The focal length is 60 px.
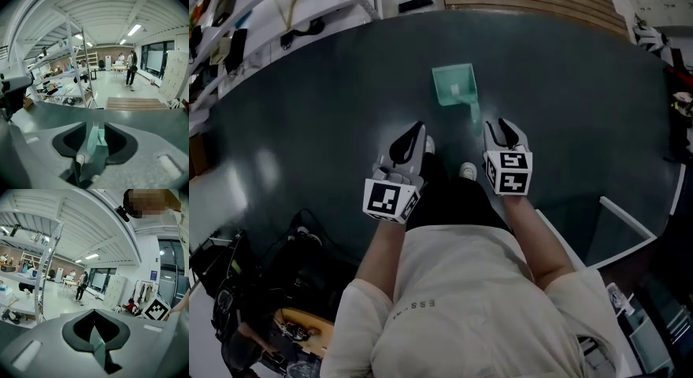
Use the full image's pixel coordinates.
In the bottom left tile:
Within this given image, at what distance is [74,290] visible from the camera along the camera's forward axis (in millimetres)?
4434

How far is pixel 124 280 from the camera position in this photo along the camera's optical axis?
2.61 metres

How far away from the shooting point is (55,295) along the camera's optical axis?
7.969 ft

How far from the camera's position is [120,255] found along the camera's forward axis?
2706 millimetres

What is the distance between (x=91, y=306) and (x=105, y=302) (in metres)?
0.94

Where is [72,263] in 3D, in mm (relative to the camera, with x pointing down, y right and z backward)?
(-2060, -2262, -5443)

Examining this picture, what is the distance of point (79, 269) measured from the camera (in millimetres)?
5873

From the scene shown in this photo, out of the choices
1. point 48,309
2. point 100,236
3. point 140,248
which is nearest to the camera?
point 48,309

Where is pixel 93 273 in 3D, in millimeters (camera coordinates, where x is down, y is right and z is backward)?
(-940, -130, -5486)

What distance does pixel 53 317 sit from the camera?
3.825 ft

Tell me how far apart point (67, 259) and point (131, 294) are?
599.2cm

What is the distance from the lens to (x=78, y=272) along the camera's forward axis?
19.392 ft

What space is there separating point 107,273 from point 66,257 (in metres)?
4.19

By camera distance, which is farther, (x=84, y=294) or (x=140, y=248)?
(x=84, y=294)

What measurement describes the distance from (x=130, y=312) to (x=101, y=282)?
3195 mm

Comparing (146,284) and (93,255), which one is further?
(93,255)

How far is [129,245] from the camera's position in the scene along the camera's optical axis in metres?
1.44
